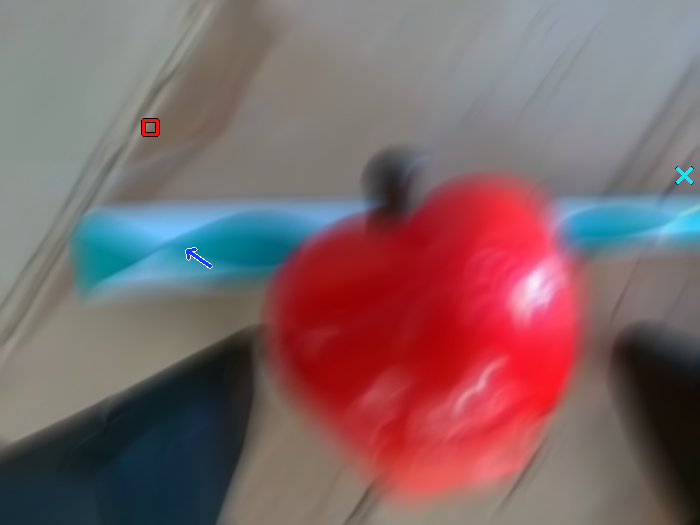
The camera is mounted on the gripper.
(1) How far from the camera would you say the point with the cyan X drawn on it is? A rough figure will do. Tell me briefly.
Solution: 10 centimetres or so.
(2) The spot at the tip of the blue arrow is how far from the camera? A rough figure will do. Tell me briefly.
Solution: Looks like 10 centimetres.
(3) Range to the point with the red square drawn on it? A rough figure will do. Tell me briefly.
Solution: Roughly 11 centimetres.
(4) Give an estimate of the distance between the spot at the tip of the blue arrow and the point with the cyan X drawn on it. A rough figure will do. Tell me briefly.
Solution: Around 10 centimetres.
